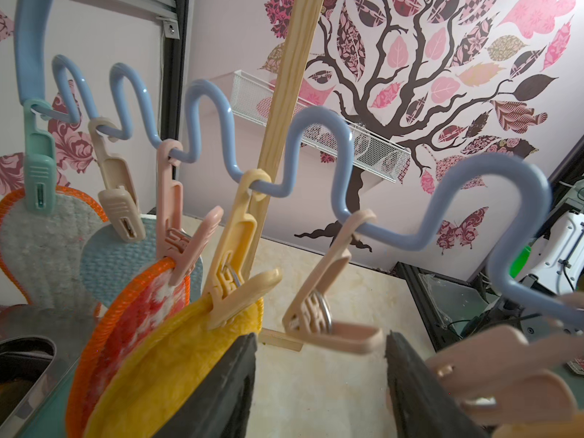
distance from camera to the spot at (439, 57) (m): 0.513
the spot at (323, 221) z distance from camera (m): 0.752
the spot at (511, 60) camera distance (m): 0.500
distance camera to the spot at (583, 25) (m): 0.455
